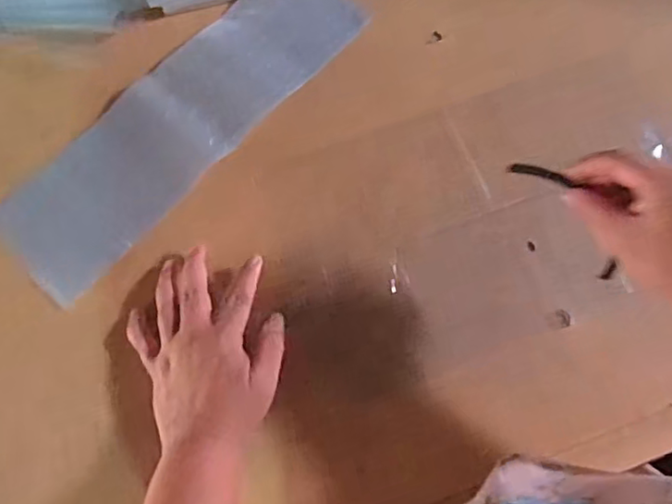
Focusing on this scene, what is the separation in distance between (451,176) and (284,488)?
281mm

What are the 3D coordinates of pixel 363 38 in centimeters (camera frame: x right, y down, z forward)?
(2.8, -21.1, 55.5)

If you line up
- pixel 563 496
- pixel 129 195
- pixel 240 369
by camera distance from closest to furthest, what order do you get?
pixel 563 496 → pixel 240 369 → pixel 129 195

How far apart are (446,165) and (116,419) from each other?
13.10 inches

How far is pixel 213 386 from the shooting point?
1.442 ft

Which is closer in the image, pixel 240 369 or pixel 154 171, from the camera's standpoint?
pixel 240 369

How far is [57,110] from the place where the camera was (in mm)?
555

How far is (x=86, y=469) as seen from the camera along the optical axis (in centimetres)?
47.2

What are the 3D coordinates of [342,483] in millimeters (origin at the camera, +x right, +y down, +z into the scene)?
(8, 167, 466)

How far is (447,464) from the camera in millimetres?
471

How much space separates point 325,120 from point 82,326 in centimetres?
26.3

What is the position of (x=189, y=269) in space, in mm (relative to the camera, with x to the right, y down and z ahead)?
(-113, 10, 481)

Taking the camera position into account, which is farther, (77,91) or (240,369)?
(77,91)

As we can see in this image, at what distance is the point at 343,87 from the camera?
545 mm

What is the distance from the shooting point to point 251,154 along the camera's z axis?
532 mm

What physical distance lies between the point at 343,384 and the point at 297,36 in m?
0.32

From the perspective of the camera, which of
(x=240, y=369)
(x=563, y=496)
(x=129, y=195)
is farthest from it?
(x=129, y=195)

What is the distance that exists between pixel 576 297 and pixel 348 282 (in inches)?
7.51

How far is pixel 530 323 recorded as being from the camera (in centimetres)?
48.7

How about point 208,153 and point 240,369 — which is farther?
point 208,153

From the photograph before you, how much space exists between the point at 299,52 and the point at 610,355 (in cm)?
38.3

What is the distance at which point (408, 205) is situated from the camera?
1.687ft

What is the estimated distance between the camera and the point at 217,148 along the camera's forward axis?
0.53m
